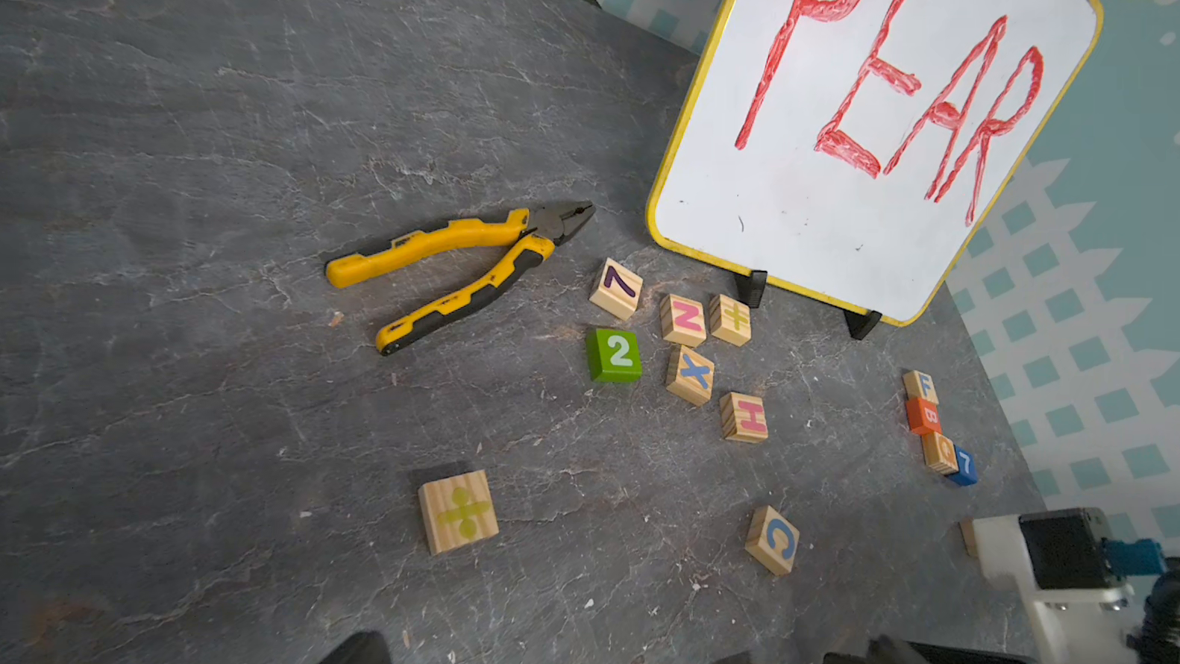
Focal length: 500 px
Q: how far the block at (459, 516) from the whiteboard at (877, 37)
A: Approximately 394 mm.
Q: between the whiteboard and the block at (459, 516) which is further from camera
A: The whiteboard, I'd say.
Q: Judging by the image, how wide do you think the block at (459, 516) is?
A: About 31 mm.
